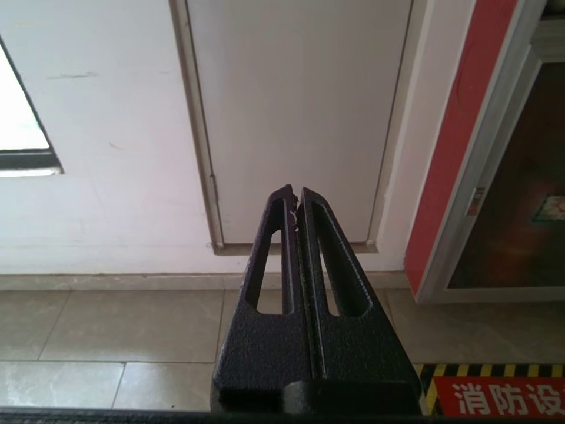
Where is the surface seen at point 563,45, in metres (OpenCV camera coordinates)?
(0.514, -0.305, 0.719)

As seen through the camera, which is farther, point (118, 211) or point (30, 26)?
point (118, 211)

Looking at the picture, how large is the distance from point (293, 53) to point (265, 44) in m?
0.07

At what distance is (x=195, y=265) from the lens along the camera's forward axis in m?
1.38

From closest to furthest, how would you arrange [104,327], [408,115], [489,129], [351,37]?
[489,129], [351,37], [408,115], [104,327]

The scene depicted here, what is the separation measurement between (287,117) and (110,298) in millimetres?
960

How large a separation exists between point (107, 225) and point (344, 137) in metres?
0.82

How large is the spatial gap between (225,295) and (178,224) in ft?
1.17

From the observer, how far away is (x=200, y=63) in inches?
36.88

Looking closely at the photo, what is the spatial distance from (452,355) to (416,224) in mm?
446

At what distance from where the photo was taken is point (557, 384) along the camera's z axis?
46.40 inches

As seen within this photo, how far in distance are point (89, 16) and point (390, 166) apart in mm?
872

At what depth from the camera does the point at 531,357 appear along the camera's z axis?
123.5 cm

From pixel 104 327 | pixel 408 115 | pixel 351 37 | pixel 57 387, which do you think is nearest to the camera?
pixel 351 37

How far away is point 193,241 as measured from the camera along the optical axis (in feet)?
4.25

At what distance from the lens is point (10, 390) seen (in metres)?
1.15

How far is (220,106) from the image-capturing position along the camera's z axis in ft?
3.32

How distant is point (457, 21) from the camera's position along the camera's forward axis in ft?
2.82

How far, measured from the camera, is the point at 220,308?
1383 mm

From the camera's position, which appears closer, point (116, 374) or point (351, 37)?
point (351, 37)

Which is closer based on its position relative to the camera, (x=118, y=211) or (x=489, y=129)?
(x=489, y=129)

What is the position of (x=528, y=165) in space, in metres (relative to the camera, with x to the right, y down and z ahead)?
(0.558, -0.105, 0.888)

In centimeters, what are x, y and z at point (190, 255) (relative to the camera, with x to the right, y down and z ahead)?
(-32.9, 15.2, 133.7)
